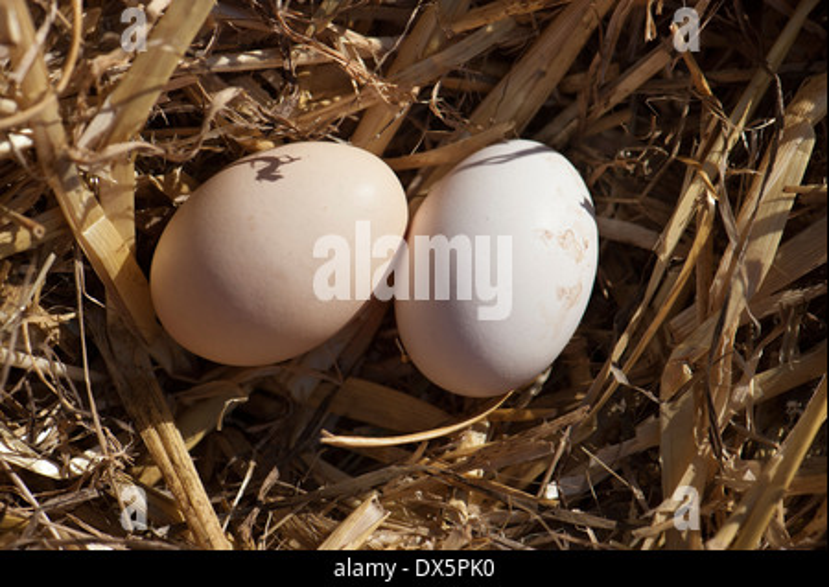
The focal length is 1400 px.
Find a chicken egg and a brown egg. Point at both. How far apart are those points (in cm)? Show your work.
Chicken egg: pixel (498, 269), depth ≈ 29.2 cm
Brown egg: pixel (277, 253), depth ≈ 28.7 cm
Gap across the image ≈ 4.6 cm
Depth gap = 29.2 − 28.7 = 0.5 cm
Total distance = √(gap across the image² + depth gap²) = √(4.6² + 0.5²) = 4.6 cm
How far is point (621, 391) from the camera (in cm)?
32.1
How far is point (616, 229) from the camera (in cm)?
32.4
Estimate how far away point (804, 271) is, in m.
0.309
